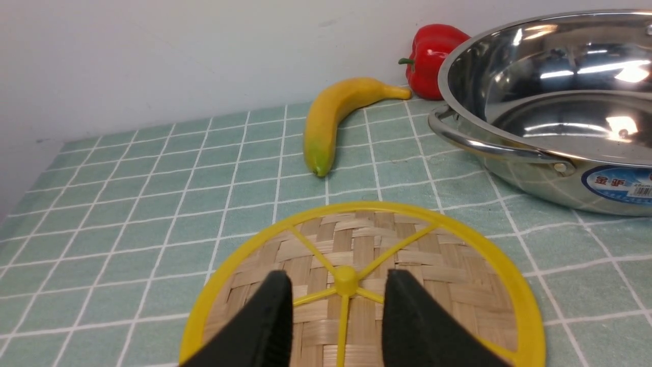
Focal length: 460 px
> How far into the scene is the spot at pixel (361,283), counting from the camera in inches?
That's 10.9 inches.
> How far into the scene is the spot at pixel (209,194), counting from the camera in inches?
That's 17.6 inches.
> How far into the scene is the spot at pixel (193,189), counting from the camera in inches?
That's 18.0 inches.
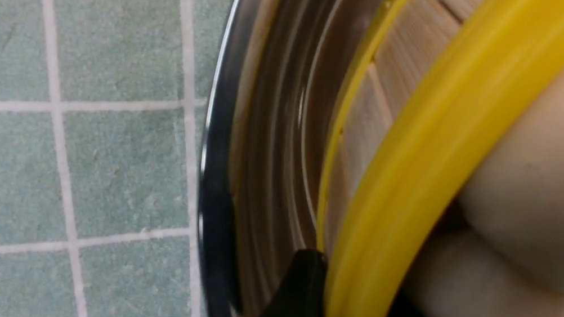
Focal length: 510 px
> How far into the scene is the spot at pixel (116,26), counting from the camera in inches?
That's 6.6 inches.
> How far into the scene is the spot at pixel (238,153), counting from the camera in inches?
That's 4.5 inches.
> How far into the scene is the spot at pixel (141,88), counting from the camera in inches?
That's 6.9 inches.
